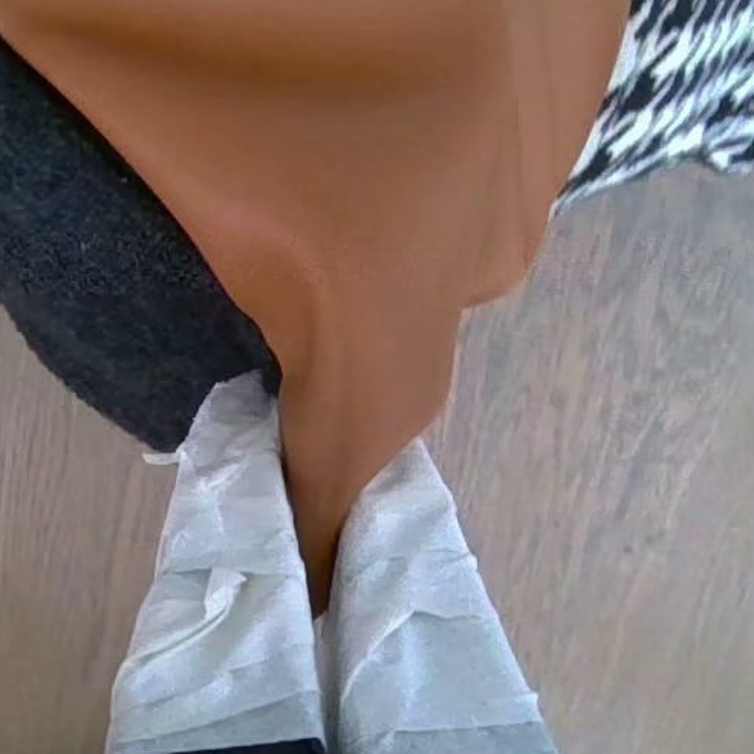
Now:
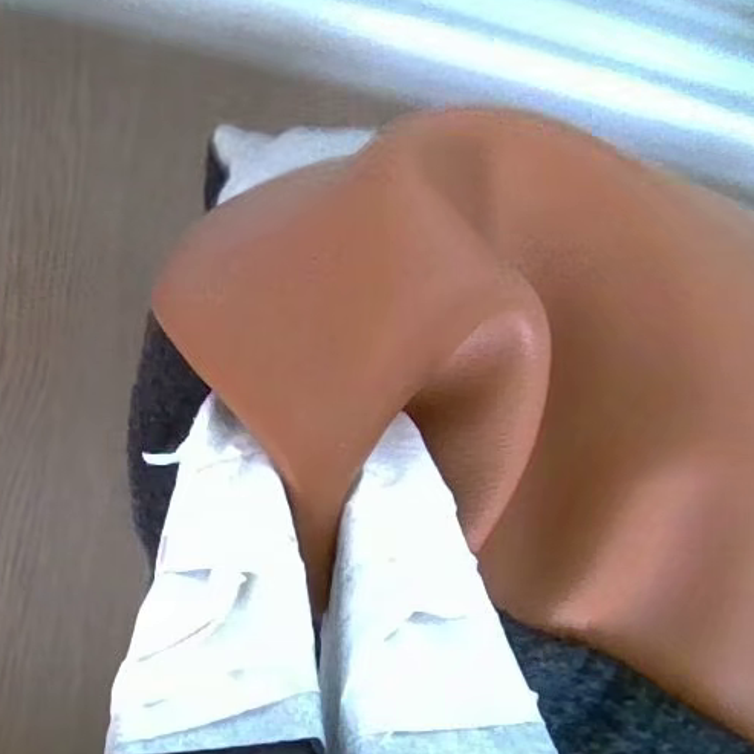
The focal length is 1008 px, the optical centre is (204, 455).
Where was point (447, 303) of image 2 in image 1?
moved
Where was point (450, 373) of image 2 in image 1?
moved
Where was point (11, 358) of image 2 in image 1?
out of view
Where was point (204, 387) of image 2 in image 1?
on the gripper
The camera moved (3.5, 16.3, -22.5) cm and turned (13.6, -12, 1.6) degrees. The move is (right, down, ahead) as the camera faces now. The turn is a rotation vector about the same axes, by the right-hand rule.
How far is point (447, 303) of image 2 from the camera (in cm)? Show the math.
In image 1: it moved, so can't triangulate
Estimated depth: about 11.1 cm
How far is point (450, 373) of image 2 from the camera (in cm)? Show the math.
In image 1: it moved, so can't triangulate
Estimated depth: about 11.4 cm
